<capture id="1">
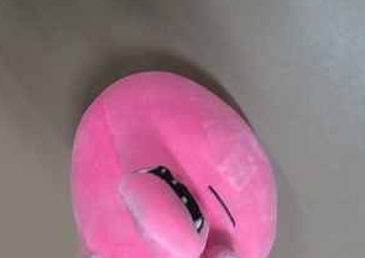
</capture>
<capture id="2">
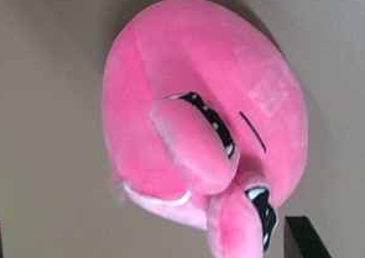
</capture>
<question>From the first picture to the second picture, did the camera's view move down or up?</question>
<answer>Down</answer>
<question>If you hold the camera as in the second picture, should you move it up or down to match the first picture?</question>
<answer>Up</answer>
